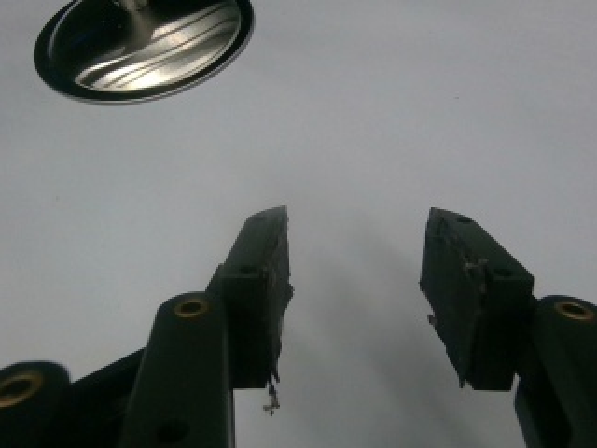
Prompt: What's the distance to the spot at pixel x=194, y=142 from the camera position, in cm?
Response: The estimated depth of the spot at pixel x=194, y=142 from the camera is 22.3 cm.

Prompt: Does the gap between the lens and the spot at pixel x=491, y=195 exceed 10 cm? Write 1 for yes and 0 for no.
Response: 1

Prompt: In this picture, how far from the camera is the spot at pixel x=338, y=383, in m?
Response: Seen from the camera, the spot at pixel x=338, y=383 lies at a depth of 0.154 m.

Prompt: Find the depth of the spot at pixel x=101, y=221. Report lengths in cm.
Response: In this image, the depth of the spot at pixel x=101, y=221 is roughly 20.2 cm.

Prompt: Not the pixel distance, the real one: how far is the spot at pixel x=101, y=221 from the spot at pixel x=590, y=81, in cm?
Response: The spot at pixel x=101, y=221 and the spot at pixel x=590, y=81 are 27.8 cm apart.

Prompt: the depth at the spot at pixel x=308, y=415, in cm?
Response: The spot at pixel x=308, y=415 appears at a camera distance of 14.9 cm.

